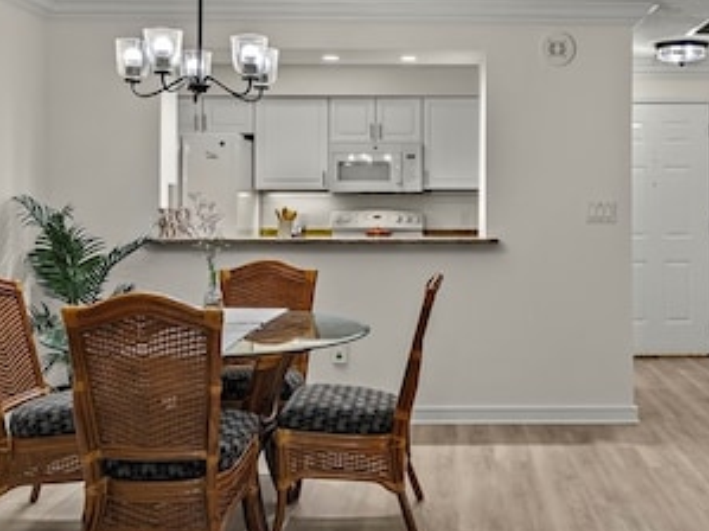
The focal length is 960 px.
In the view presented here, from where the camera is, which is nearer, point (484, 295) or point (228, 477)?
point (228, 477)

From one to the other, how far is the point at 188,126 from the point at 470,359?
309 centimetres

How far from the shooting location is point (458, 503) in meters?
4.00

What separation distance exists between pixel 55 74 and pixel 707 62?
4753mm

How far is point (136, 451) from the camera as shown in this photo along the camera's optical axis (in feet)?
10.0

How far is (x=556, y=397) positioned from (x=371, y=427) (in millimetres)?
2148

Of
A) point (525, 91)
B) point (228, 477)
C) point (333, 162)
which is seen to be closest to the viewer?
point (228, 477)

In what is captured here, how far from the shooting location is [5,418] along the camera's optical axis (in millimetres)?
3689

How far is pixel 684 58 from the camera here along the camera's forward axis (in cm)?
647

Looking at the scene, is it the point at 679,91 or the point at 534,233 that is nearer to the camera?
the point at 534,233

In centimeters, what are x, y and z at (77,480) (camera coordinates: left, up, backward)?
(96, -75, -359)

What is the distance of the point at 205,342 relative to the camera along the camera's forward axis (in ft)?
9.65

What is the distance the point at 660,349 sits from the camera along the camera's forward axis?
24.8 feet

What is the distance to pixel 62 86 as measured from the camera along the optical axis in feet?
18.1

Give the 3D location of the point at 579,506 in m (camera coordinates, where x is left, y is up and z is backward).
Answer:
(-0.93, -0.99, -3.93)

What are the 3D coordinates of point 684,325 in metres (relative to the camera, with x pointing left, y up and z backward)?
(-2.67, -0.49, -7.52)

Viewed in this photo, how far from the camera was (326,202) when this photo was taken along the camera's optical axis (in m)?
7.71

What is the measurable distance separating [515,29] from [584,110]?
1.98 ft

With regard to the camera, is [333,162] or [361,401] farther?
[333,162]

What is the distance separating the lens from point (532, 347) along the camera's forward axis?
17.7ft

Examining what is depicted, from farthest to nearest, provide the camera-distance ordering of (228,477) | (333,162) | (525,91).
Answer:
(333,162) > (525,91) > (228,477)

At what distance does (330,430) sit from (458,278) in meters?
2.02

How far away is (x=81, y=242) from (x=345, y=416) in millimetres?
2207
